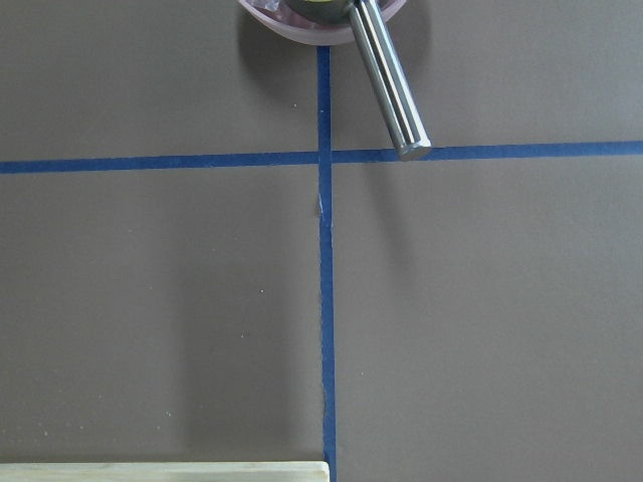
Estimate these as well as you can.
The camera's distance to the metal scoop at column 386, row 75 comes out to 26.0 centimetres.
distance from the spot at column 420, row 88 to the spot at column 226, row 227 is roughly 19.1 centimetres
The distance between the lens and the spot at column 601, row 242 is 36.0 centimetres.
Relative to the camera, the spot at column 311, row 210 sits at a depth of 37.3 centimetres.
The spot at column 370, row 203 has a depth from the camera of 37.0 centimetres.
